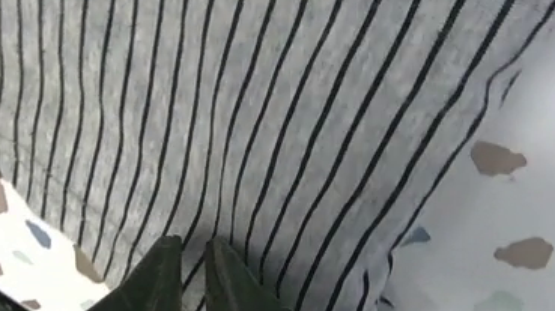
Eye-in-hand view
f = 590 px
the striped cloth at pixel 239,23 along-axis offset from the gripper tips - 2.2 centimetres
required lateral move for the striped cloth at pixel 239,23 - right
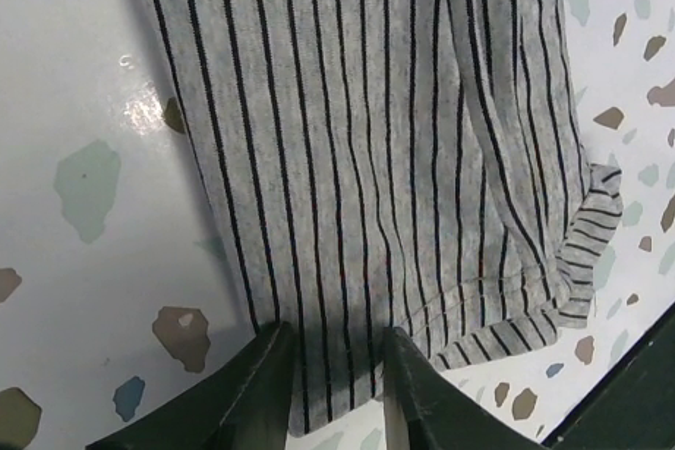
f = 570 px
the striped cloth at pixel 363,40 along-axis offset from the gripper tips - 4.4 centimetres
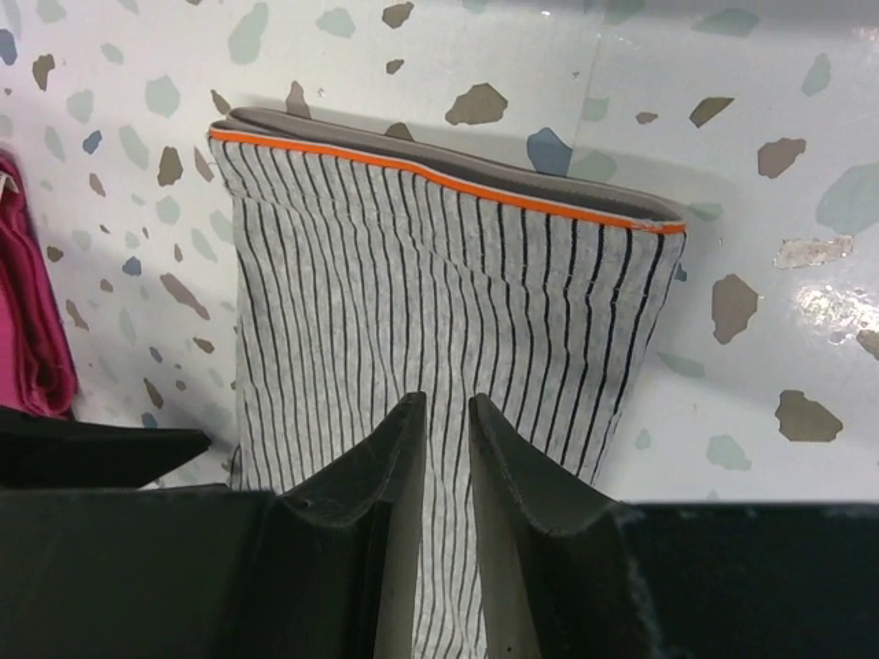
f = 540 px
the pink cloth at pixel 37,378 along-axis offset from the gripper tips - 10.4 centimetres
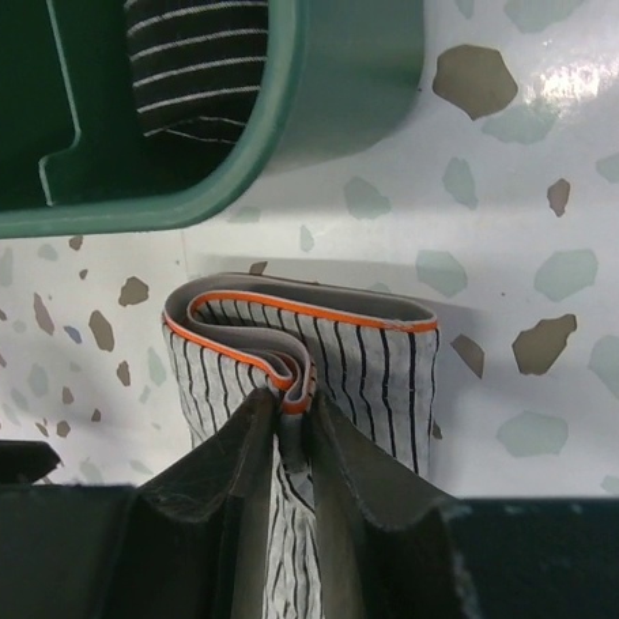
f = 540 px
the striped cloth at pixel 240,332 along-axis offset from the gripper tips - 1.9 centimetres
